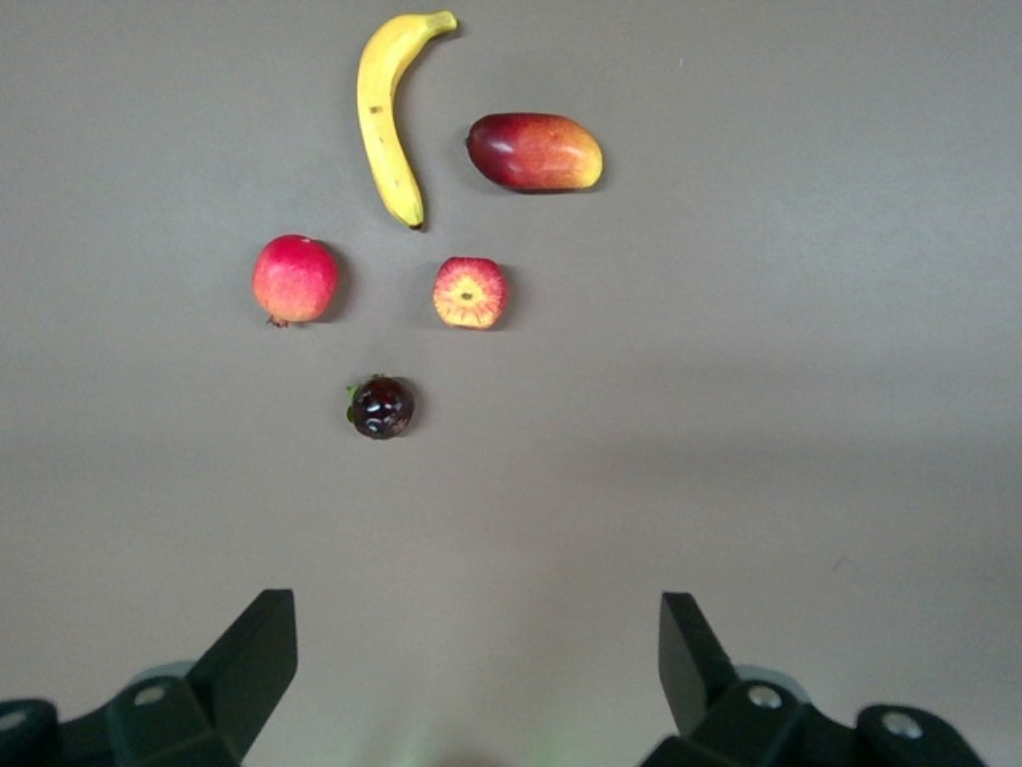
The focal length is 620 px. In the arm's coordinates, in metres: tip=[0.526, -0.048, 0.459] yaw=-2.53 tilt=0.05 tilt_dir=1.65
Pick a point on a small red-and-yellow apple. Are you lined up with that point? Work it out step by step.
Small red-and-yellow apple: at (470, 288)
Spot straight below the gripper: (518, 391)
Error right in the picture ~ -0.039 m
Error up in the picture ~ 0.101 m
Picture right, in the arm's axes = (cos(yaw), sin(yaw)) = (cos(-2.53), sin(-2.53)) = (-0.819, -0.574)
Picture up, in the arm's axes = (-sin(yaw), cos(yaw)) = (0.574, -0.819)
Move = error right * picture right + error up * picture up = -0.039 * (-0.819, -0.574) + 0.101 * (0.574, -0.819) = (0.090, -0.060) m
Target = tip + move = (0.526, -0.048) + (0.090, -0.060) = (0.616, -0.108) m
Distance to move = sqrt(0.090**2 + (-0.060)**2) = 0.108 m
Lined up (within 0.02 m)? 0.108 >= 0.02, so no
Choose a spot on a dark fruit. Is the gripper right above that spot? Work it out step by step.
Dark fruit: at (380, 408)
Spot straight below the gripper: (518, 391)
Error right in the picture ~ -0.128 m
Error up in the picture ~ -0.008 m
Picture right, in the arm's axes = (cos(yaw), sin(yaw)) = (cos(-2.53), sin(-2.53)) = (-0.819, -0.574)
Picture up, in the arm's axes = (-sin(yaw), cos(yaw)) = (0.574, -0.819)
Move = error right * picture right + error up * picture up = -0.128 * (-0.819, -0.574) + (-0.008) * (0.574, -0.819) = (0.100, 0.080) m
Target = tip + move = (0.526, -0.048) + (0.100, 0.080) = (0.626, 0.032) m
Distance to move = sqrt(0.100**2 + 0.080**2) = 0.128 m
Lined up (within 0.02 m)? 0.128 >= 0.02, so no
